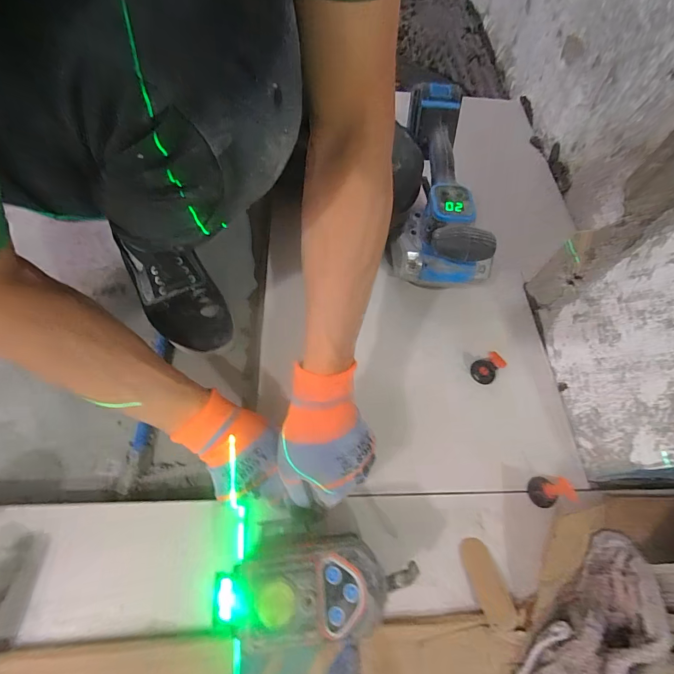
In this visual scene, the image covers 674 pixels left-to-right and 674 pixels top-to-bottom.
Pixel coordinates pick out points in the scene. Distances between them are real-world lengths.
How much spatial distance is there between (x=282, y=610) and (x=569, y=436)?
0.394 meters

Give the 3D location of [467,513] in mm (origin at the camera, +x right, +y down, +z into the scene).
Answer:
(146, 198, 406)

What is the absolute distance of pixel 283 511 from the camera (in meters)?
0.361

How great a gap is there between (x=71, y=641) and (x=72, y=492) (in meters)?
0.139

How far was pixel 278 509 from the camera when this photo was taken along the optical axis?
14.27 inches

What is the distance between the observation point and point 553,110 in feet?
2.172

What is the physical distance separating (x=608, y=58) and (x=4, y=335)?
823 millimetres

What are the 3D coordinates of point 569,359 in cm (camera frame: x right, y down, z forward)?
(29.8, 2.8, 46.2)

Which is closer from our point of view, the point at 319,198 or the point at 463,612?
the point at 319,198

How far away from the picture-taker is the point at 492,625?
1.135ft

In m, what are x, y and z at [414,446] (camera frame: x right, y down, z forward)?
(0.093, 0.132, 0.434)

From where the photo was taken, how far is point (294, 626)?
9.71 inches

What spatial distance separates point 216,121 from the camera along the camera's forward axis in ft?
0.592

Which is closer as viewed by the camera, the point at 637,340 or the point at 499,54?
the point at 637,340

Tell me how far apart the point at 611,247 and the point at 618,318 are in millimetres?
79

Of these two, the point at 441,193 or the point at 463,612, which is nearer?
the point at 463,612

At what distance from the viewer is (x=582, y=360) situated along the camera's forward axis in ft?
1.452

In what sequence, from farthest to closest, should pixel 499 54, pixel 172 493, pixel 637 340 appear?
pixel 499 54
pixel 172 493
pixel 637 340

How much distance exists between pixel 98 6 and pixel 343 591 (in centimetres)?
36.3

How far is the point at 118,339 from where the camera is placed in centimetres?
31.3

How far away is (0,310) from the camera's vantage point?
255mm

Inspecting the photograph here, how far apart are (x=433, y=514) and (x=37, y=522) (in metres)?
0.408

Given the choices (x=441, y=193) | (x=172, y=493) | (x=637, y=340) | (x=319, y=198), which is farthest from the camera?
(x=441, y=193)
